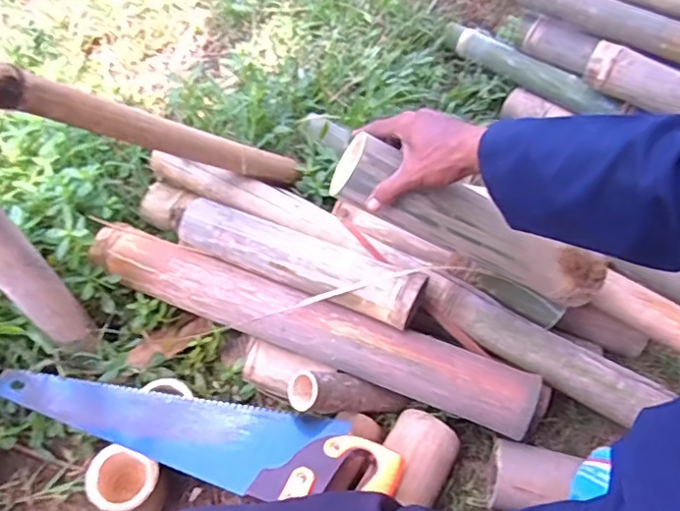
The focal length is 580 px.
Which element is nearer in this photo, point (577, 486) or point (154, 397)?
point (577, 486)

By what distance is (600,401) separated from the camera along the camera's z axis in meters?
0.718

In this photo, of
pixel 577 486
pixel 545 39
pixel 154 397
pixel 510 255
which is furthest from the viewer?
pixel 545 39

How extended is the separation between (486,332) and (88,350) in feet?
1.746

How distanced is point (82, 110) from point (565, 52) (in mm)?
818

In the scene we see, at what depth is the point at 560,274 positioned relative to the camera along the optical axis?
26.57 inches

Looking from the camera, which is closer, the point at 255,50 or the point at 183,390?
the point at 183,390

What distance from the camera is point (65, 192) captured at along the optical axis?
2.577 feet

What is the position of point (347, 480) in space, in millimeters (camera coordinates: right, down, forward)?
(9, 259, 665)

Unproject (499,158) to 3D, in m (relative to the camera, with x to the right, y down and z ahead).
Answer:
(0.146, -0.089, 0.528)

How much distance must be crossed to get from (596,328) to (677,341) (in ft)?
0.337

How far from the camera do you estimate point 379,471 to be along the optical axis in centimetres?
67.6

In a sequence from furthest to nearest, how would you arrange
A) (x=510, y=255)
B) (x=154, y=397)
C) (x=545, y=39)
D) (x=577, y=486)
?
(x=545, y=39) → (x=154, y=397) → (x=510, y=255) → (x=577, y=486)

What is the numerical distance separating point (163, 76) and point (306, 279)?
59.8 centimetres

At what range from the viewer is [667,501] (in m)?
0.268

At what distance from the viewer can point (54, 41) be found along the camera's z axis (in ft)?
3.596

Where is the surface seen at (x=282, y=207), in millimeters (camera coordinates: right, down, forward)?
(-81, -67, 806)

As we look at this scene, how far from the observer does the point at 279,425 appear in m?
0.712

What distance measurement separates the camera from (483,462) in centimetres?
77.4

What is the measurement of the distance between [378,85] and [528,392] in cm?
61.4

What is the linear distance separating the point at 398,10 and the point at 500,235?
2.259ft

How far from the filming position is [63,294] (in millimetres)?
730

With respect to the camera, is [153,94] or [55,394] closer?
[55,394]
